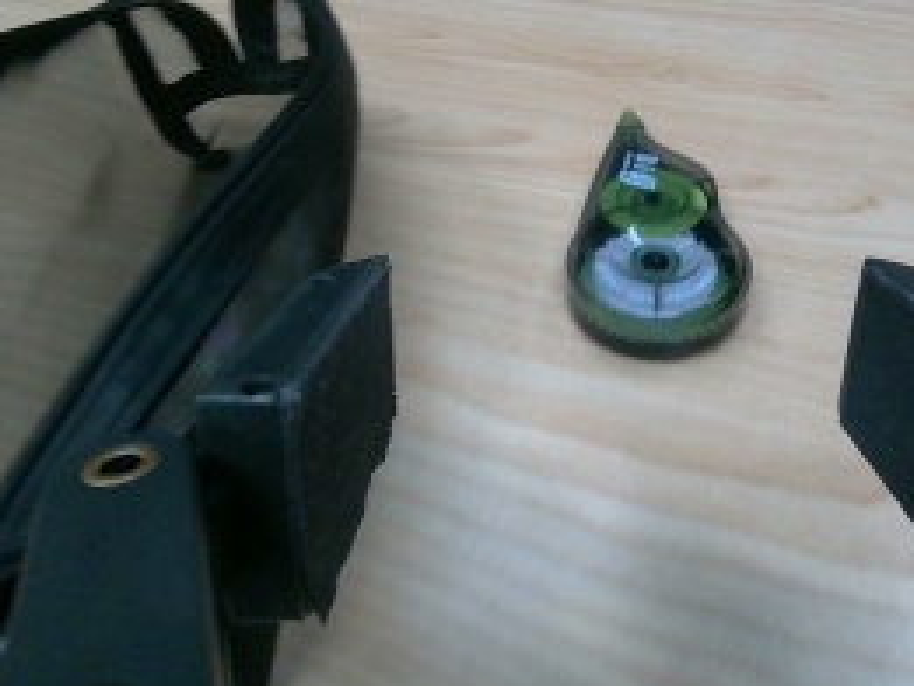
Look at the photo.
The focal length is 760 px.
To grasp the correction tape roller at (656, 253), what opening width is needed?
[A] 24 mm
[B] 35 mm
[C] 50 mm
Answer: C
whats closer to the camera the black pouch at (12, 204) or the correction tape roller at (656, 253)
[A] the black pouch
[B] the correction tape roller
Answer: B
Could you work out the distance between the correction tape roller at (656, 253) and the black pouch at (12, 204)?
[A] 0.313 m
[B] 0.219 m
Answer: B
